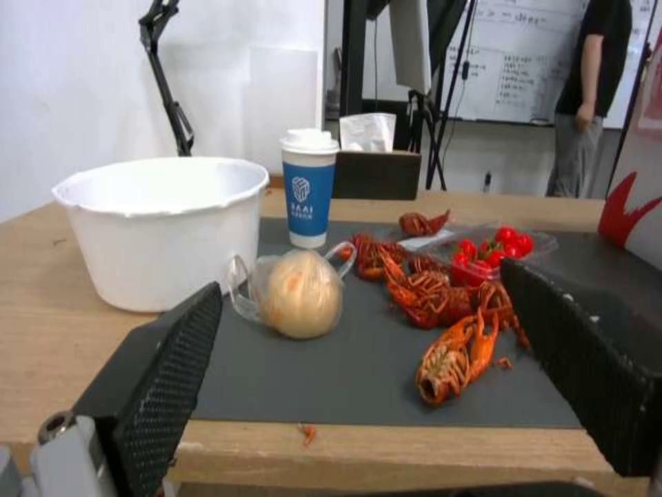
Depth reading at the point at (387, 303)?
Around 15.2 inches.
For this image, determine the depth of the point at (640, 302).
The point at (640, 302) sits about 16.3 inches away.
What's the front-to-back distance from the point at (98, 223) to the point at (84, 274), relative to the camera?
About 4.4 inches.
